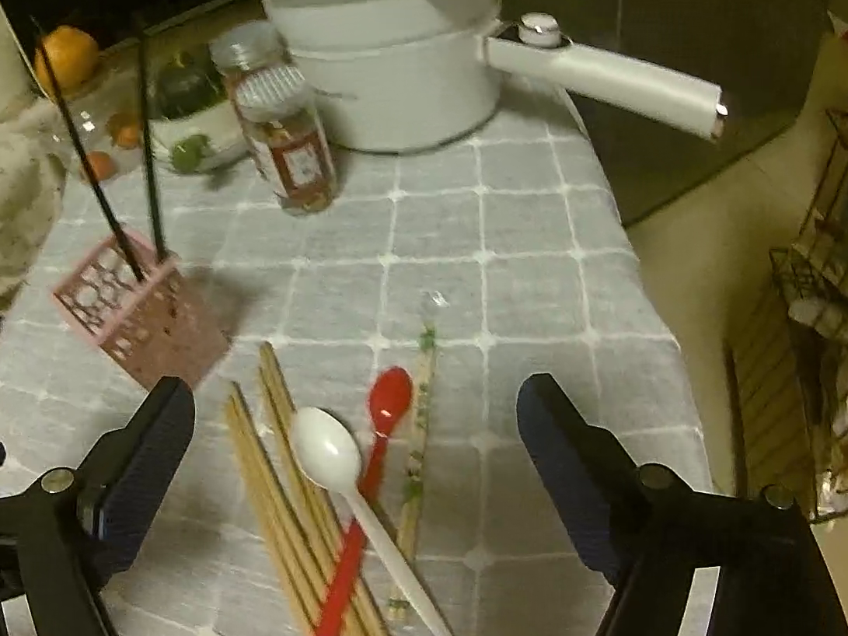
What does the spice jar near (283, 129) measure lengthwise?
12.6 centimetres

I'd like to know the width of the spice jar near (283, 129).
5.8 centimetres

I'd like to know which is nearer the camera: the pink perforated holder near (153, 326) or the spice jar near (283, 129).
the pink perforated holder

